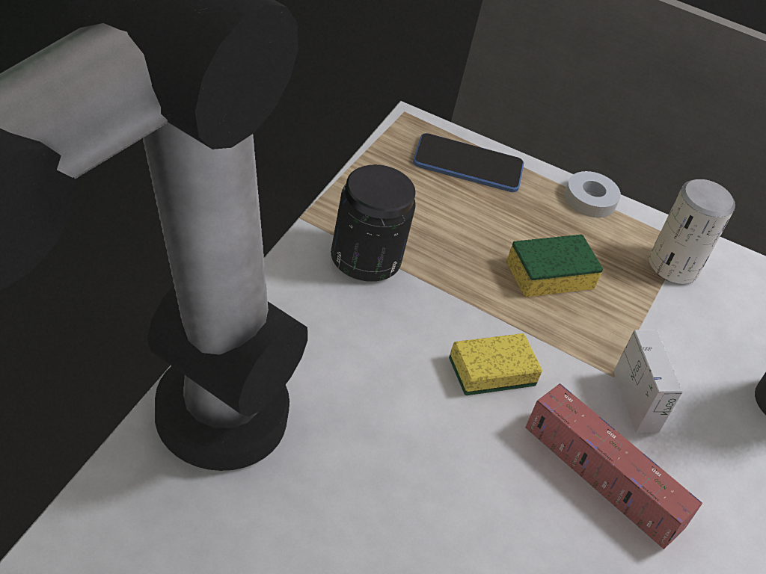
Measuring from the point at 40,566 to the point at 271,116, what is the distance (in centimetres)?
162.6

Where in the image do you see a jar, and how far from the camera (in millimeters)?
(373, 223), 1182 millimeters

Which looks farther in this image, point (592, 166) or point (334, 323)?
point (592, 166)

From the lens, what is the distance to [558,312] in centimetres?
127.1

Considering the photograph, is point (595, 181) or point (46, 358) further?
point (46, 358)

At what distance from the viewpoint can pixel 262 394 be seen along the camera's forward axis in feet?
3.26

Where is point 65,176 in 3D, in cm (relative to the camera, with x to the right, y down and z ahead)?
(-19.6, -6.8, 66.3)

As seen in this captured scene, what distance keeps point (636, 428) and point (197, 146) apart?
64.1 centimetres

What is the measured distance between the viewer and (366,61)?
2.65 meters

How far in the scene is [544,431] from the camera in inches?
44.11

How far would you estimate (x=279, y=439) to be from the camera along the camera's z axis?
3.491ft

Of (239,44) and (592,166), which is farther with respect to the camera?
(592,166)

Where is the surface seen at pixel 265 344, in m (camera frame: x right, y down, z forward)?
(-0.102, 0.051, 0.941)

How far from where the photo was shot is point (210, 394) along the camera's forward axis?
1.00 metres

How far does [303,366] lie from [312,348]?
0.091ft

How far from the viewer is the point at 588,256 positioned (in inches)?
50.97

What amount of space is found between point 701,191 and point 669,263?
0.323ft

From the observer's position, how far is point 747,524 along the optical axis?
3.618ft
